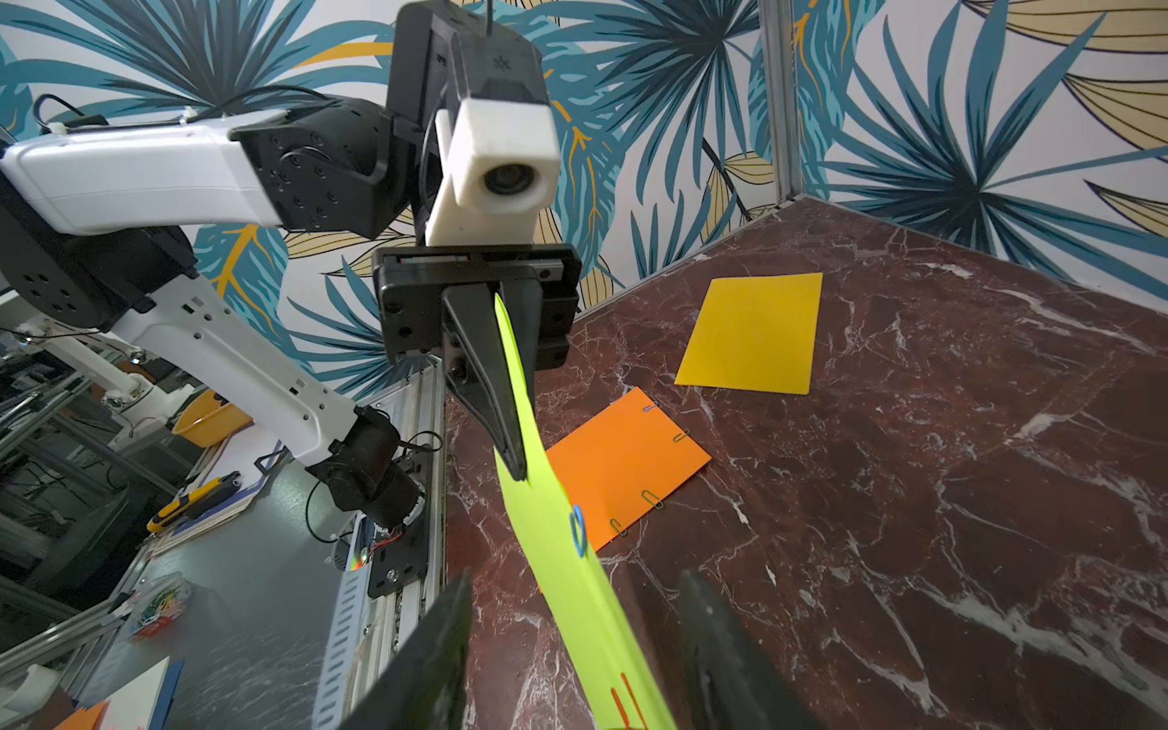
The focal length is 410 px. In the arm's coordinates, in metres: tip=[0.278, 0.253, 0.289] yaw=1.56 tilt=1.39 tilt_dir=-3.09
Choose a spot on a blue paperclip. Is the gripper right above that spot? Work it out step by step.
Blue paperclip: at (577, 525)
Spot straight below the gripper: below the image
Offset right in the image ~ -0.006 m
Offset up in the image ~ 0.030 m
Image right, in the arm's axes = (cos(yaw), sin(yaw)) = (cos(1.56), sin(1.56)) = (0.011, 1.000)
Image up, in the arm's axes = (-sin(yaw), cos(yaw)) = (-1.000, 0.011)
Move = offset right * image right + offset up * image up = -0.006 * (0.011, 1.000) + 0.030 * (-1.000, 0.011) = (-0.030, -0.006) m
New position = tip + move = (0.278, 0.253) + (-0.030, -0.006) = (0.248, 0.247) m
Distance to move = sqrt((-0.030)**2 + (-0.006)**2) = 0.031 m
Lined up (within 0.02 m)? 0.031 >= 0.02, so no
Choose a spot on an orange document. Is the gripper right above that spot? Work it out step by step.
Orange document: at (622, 462)
Spot straight below the gripper: below the image
Offset right in the image ~ -0.039 m
Offset up in the image ~ 0.260 m
Image right, in the arm's axes = (cos(yaw), sin(yaw)) = (cos(1.56), sin(1.56)) = (0.011, 1.000)
Image up, in the arm's axes = (-sin(yaw), cos(yaw)) = (-1.000, 0.011)
Move = offset right * image right + offset up * image up = -0.039 * (0.011, 1.000) + 0.260 * (-1.000, 0.011) = (-0.260, -0.036) m
New position = tip + move = (0.278, 0.253) + (-0.260, -0.036) = (0.018, 0.217) m
Distance to move = sqrt((-0.260)**2 + (-0.036)**2) = 0.262 m
Lined up (within 0.02 m)? 0.262 >= 0.02, so no
